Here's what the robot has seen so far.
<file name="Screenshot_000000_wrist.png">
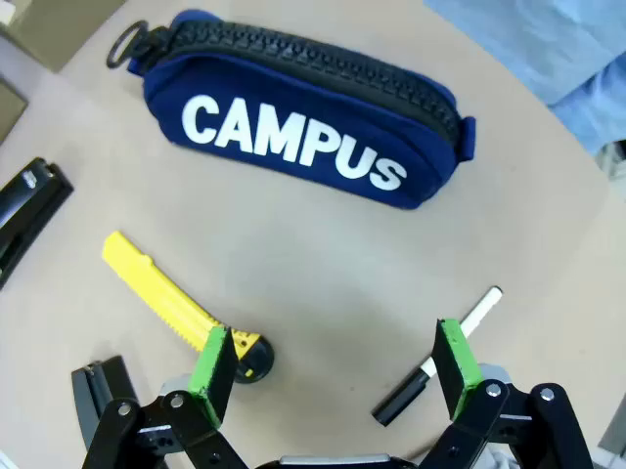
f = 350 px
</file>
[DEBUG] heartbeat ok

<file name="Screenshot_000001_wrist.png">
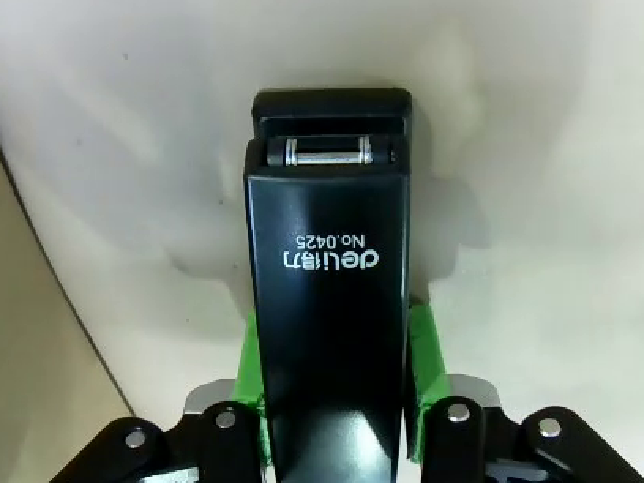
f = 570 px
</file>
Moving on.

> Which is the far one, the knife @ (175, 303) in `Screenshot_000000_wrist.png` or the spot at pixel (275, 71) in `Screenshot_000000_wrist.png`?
knife @ (175, 303) in `Screenshot_000000_wrist.png`
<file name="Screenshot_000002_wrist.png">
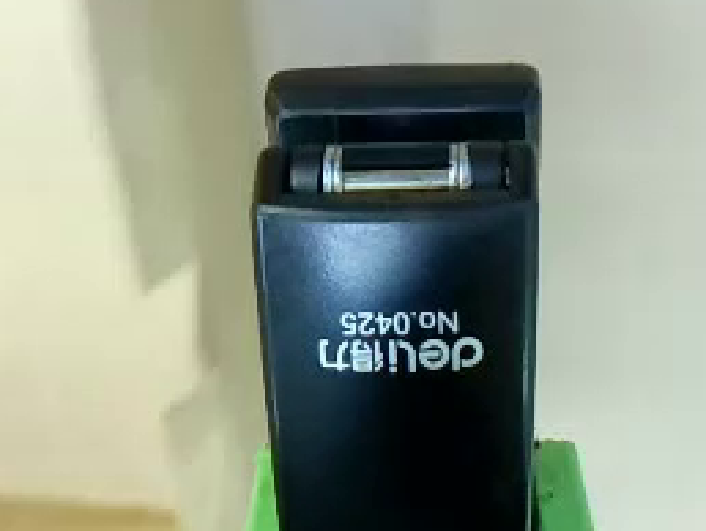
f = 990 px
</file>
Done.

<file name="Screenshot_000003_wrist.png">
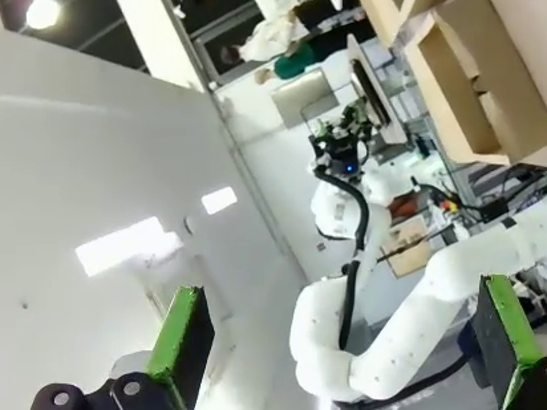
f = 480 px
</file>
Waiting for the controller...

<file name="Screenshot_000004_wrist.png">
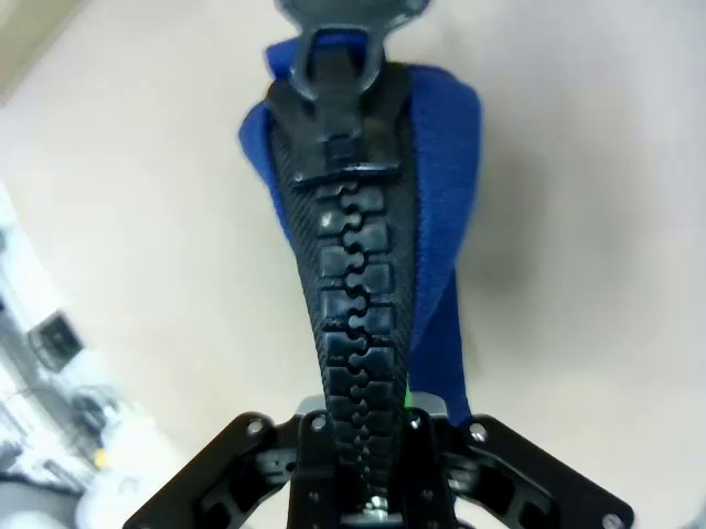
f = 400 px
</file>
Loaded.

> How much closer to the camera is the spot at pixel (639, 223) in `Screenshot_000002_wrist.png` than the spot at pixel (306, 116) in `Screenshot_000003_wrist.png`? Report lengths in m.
6.134
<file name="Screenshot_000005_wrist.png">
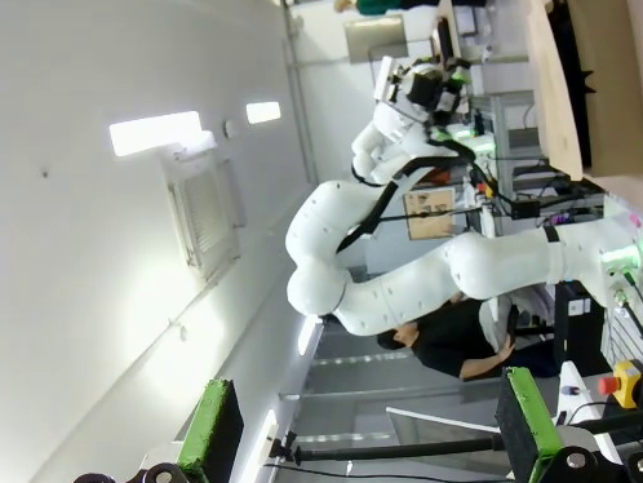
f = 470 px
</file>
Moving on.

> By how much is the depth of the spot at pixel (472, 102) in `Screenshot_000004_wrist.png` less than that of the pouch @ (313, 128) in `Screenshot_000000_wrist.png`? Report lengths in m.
0.123
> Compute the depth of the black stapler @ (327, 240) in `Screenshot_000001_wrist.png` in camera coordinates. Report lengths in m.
0.101
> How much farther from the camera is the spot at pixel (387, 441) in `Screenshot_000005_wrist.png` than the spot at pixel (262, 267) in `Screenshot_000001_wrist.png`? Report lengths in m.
3.382
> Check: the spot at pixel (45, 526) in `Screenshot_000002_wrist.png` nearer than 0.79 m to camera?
Yes.
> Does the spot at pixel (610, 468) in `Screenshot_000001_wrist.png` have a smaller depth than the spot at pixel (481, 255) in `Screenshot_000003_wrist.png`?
Yes.
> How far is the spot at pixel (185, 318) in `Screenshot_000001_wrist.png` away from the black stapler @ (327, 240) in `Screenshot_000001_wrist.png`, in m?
0.074
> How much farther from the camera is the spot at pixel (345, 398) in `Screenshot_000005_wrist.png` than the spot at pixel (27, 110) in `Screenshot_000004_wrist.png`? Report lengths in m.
3.817
